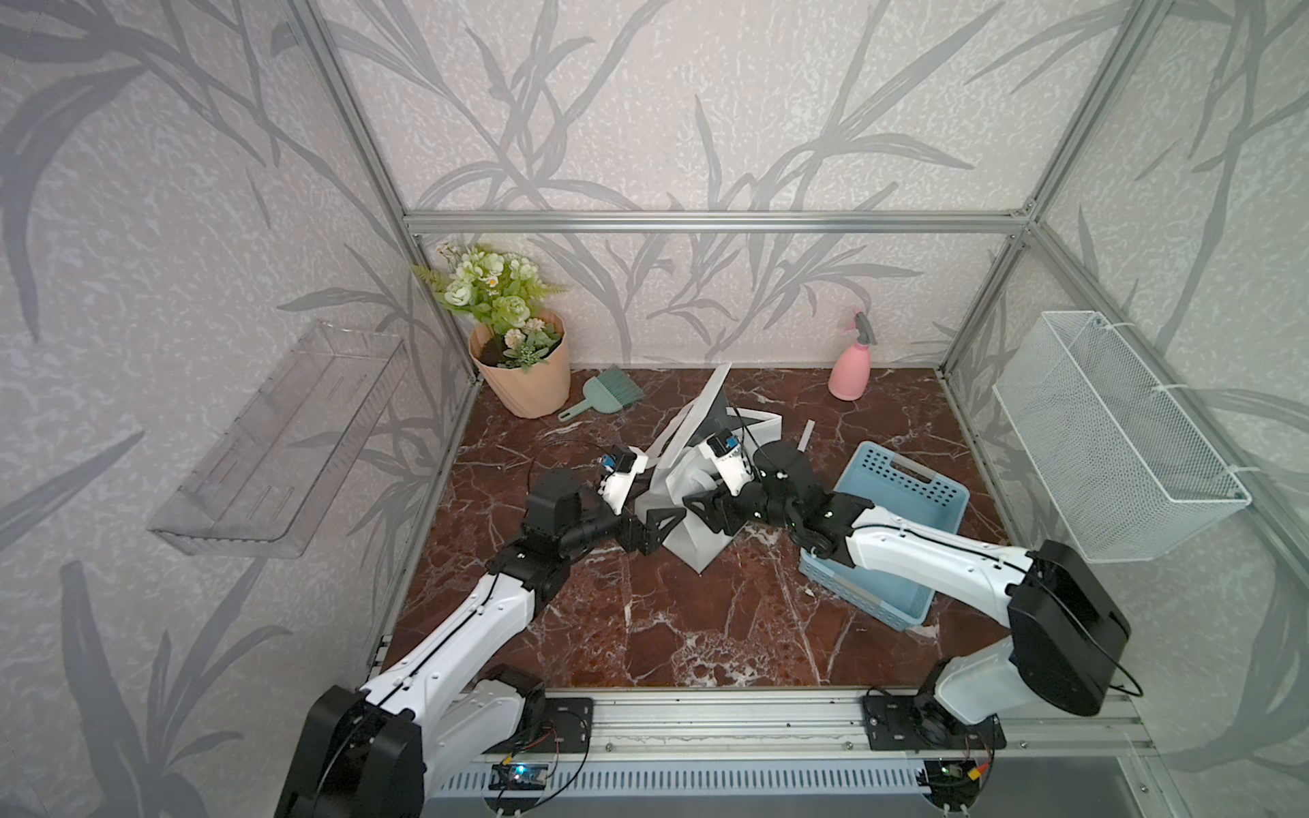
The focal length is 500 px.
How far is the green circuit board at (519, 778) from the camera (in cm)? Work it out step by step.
Opposite edges: (491, 778), (547, 778)
Actual size ≈ 7.8 cm
Size in pixels = 547 - 491 = 56 px
Depth = focal length · actual size / size in pixels = 500 · 7.8 / 56 = 69.6 cm
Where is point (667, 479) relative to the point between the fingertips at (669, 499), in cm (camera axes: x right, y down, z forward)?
-0.2, -3.4, -2.5
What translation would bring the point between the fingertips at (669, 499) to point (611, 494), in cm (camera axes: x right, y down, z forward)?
-7.9, -2.0, -7.7
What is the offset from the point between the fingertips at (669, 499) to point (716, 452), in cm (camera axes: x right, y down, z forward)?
6.9, -7.9, -6.3
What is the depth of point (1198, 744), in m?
0.671
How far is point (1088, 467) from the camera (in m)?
0.809
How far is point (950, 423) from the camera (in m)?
1.149
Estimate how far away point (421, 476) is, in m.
1.067
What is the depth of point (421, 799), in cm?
43.7
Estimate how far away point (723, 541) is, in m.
0.900
